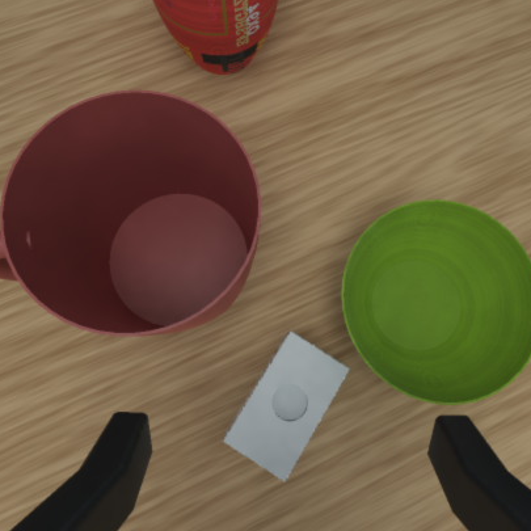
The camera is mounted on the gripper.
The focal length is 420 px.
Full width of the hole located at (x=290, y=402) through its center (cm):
1.8 centimetres
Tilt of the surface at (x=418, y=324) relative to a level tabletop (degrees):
0 deg
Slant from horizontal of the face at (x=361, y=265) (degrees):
54 deg
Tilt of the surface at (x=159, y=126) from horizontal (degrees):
88 deg
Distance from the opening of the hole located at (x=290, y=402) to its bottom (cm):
0.4 centimetres
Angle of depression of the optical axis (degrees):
79 deg
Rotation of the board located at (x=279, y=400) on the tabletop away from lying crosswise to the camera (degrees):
58 deg
